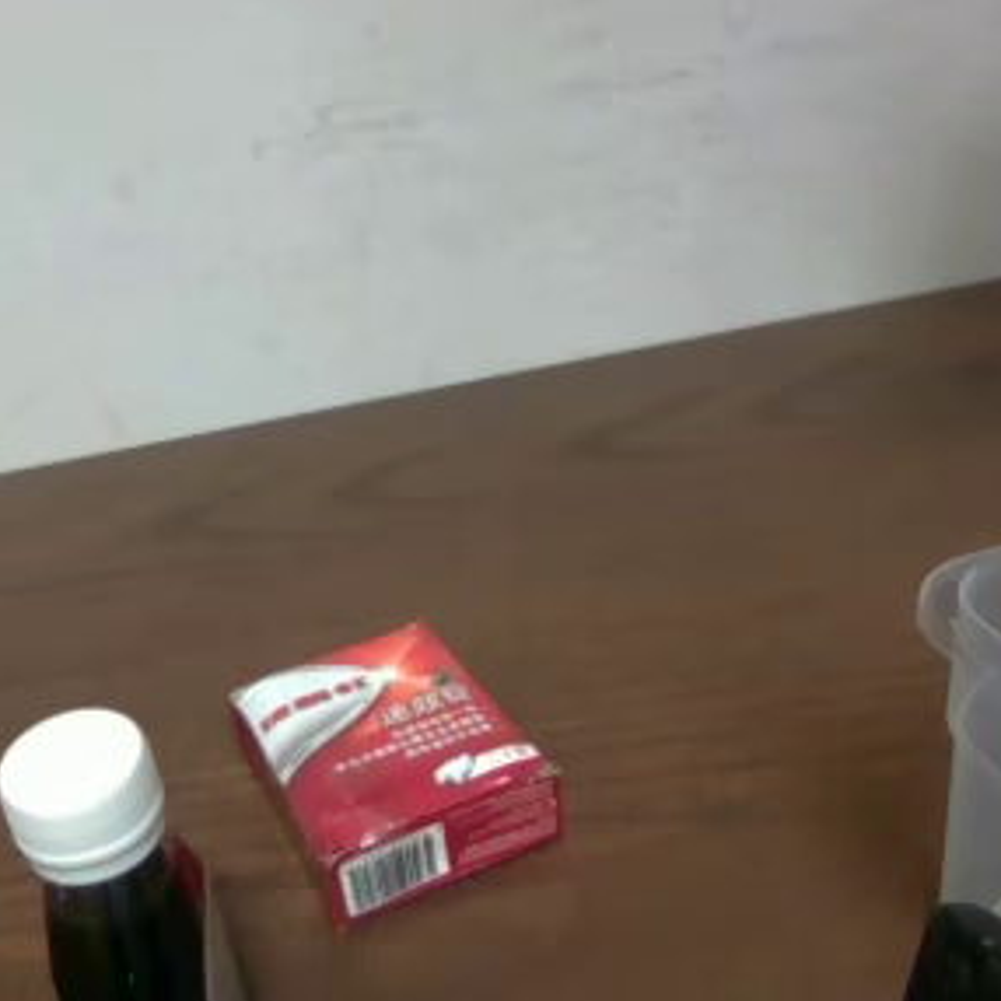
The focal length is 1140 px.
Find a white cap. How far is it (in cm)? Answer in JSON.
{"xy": [78, 778], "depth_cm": 22.0}
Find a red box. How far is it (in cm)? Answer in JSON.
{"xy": [414, 782], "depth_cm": 31.5}
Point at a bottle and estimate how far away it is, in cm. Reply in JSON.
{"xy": [148, 988], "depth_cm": 23.1}
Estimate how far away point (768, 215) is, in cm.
59.3
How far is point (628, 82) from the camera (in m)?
0.551
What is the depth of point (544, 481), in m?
0.516
